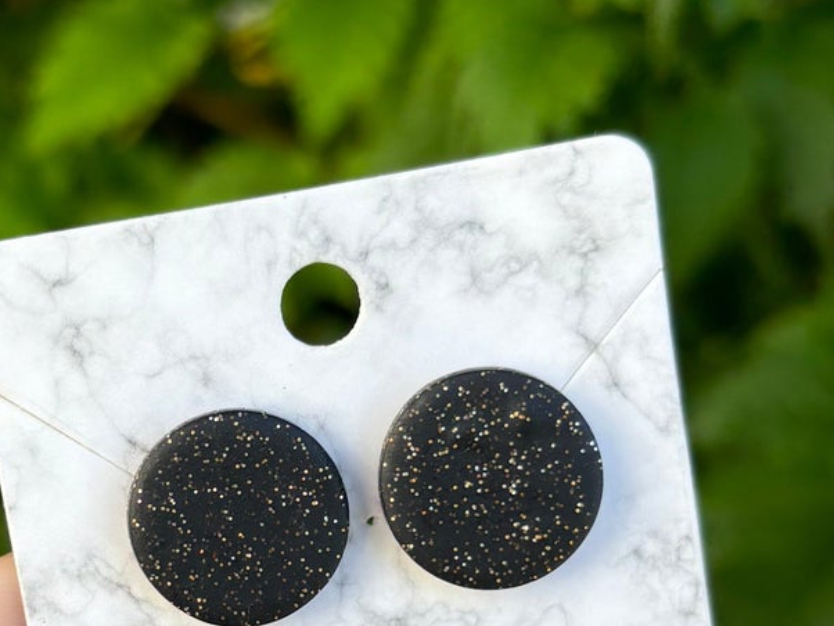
Find the true width of the black circle stud earring at pixel <491, 478>. Measure in centimeters.

1.5 centimeters

Roughly how far is the black circle stud earring at pixel <491, 478> from the white marble earring card at pixel <312, 431> in the actual scene (centimeters)?

1.3 centimeters

